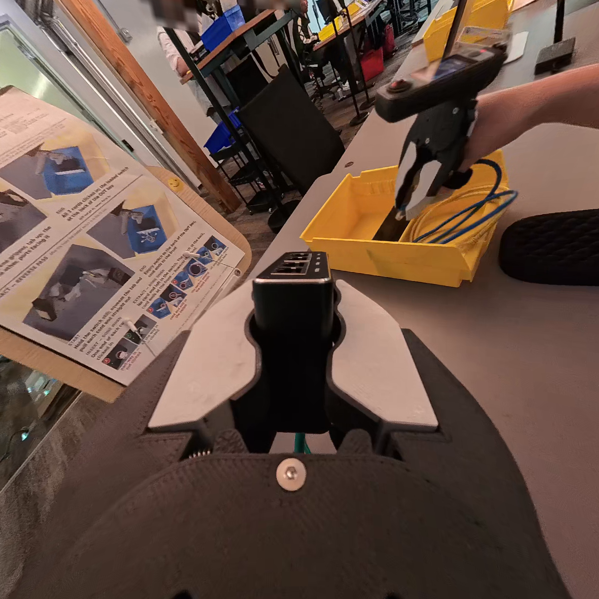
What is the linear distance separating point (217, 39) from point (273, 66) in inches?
97.94

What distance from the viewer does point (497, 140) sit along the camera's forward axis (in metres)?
0.295

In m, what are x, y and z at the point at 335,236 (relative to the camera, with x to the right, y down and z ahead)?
(0.081, -0.143, 0.571)

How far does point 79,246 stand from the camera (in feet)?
1.140

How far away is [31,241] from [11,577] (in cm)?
228.1

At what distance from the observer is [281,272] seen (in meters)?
0.090

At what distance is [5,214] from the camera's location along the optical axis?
0.316 metres

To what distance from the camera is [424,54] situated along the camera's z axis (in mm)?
1238

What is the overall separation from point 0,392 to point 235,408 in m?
5.169

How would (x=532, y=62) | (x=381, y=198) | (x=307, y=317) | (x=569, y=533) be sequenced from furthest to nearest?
(x=532, y=62), (x=381, y=198), (x=569, y=533), (x=307, y=317)

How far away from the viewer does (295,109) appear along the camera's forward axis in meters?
1.054

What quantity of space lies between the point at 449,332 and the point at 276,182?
2688 millimetres

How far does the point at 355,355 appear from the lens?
8.2cm

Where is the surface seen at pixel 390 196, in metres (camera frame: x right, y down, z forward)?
(0.200, -0.225, 0.549)

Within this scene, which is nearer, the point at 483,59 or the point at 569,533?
the point at 569,533

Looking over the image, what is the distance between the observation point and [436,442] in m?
0.059

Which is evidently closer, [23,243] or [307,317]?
[307,317]

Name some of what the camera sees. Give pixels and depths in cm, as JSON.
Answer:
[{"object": "wooden board", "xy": [227, 235], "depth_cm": 47.3}, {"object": "printed instruction sheet", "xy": [97, 259], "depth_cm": 35.8}, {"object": "switch", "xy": [293, 311], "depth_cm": 8.5}, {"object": "yellow smiley sticker", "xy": [175, 183], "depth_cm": 43.0}]
